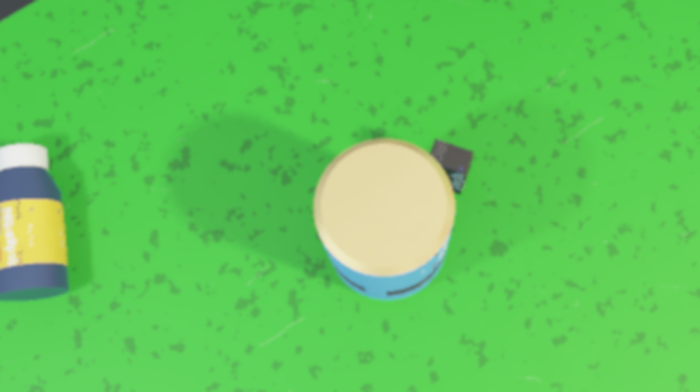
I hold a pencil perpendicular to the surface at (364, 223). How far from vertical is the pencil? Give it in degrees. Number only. 0
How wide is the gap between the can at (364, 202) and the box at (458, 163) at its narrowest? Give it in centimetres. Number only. 0.8
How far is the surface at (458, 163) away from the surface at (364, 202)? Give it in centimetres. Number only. 8.5
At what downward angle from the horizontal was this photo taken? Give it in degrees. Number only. 77
